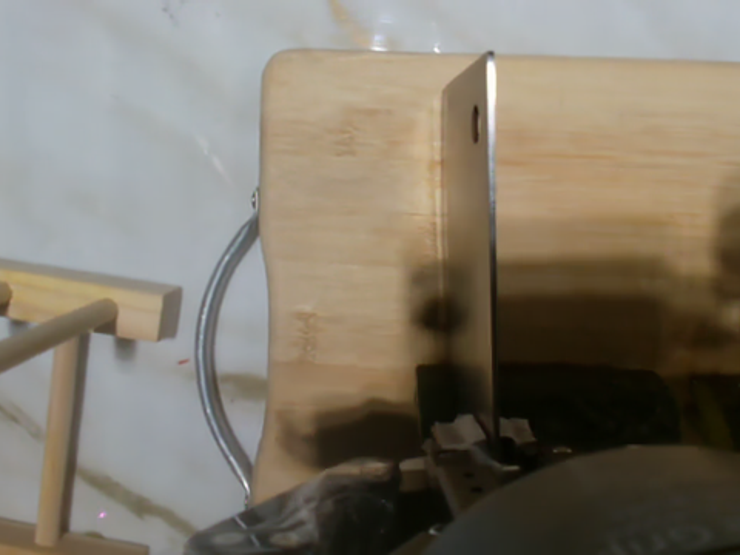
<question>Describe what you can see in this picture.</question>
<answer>A gripper at the bottom holds a flat metal blade with a hole near its end over a light wooden board with a curved metal handle, with part of a wooden rack to the left on a pale marbled surface.</answer>
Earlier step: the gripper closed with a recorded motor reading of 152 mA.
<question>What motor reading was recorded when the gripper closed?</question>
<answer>152 mA</answer>
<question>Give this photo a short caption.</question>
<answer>Gripper and blade over a wooden board</answer>
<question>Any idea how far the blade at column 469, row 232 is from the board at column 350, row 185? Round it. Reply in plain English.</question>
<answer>Straight-line distance, the blade at column 469, row 232 to the board at column 350, row 185: 0.08 m.</answer>
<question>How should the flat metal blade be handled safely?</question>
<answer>Keep its edge away from people</answer>
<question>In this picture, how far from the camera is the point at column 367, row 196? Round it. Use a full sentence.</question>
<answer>From the viewpoint of this photo, the point at column 367, row 196 is 0.26 m away.</answer>
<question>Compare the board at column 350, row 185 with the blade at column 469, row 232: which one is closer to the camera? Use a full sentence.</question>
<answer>Comparing how far the board at column 350, row 185 and the blade at column 469, row 232 are from the camera, the nearer is the blade.</answer>
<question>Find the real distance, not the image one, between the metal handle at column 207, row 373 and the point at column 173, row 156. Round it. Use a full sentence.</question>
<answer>Going straight from the metal handle at column 207, row 373 to the point at column 173, row 156 covers 0.09 m.</answer>
